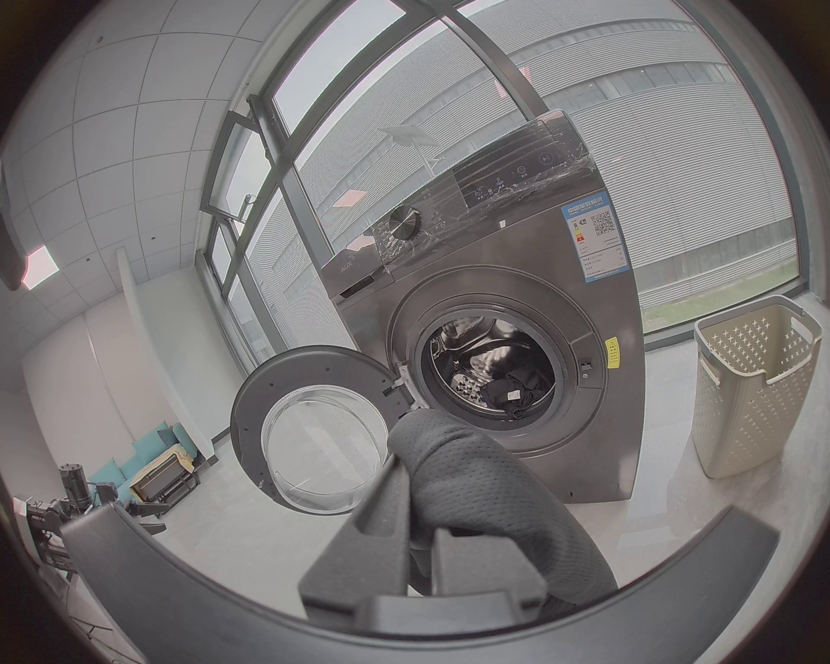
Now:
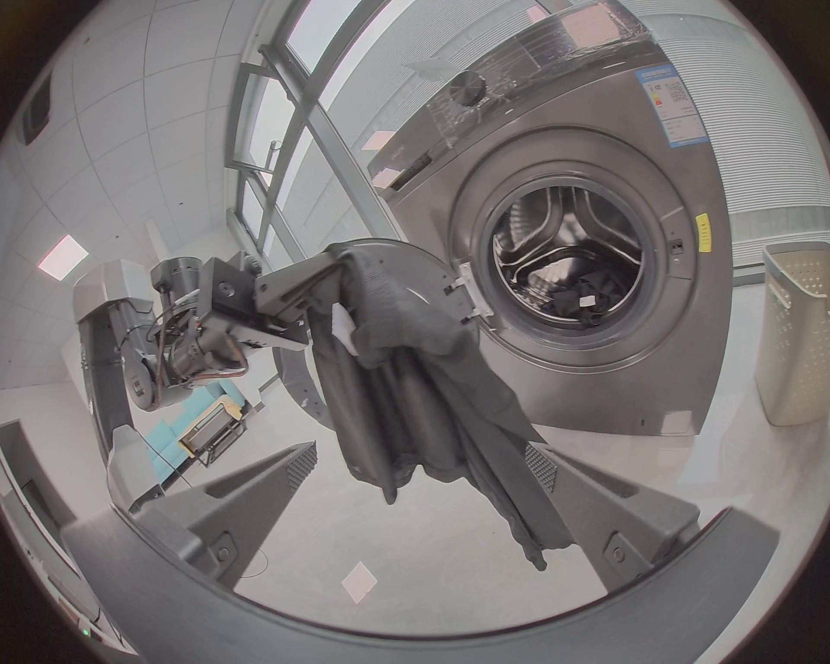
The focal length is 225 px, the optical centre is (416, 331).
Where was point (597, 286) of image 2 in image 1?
[523, 381]
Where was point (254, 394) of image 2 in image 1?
[207, 446]
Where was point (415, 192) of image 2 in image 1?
[360, 302]
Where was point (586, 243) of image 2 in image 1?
[520, 335]
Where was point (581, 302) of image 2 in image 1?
[509, 396]
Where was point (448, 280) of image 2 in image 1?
[387, 383]
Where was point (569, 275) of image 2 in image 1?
[506, 359]
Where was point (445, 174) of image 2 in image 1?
[384, 294]
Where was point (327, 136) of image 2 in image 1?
[296, 199]
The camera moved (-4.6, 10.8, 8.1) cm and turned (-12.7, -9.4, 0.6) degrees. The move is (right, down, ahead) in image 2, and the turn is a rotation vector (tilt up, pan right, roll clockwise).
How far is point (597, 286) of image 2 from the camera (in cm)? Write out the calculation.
Same point in image 1: (523, 381)
Lens distortion: too large to triangulate
Depth ≈ 39.7 cm
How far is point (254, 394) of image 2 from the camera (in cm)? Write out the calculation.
Same point in image 1: (207, 446)
Lens distortion: too large to triangulate
Depth ≈ 265.8 cm
